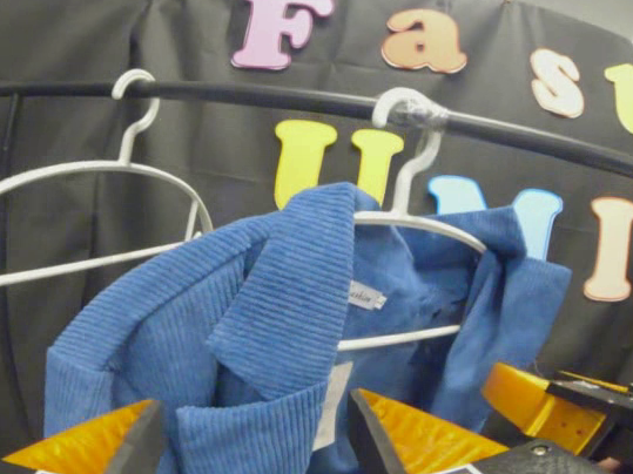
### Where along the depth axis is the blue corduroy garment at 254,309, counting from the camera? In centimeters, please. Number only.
17.7

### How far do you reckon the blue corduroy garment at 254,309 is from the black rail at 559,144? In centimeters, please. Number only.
22.8

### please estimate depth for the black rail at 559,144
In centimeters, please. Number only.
21.0

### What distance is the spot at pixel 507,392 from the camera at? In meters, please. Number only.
0.177

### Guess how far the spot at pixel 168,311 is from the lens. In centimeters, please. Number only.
18.0

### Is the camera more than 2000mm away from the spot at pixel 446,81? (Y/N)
N.

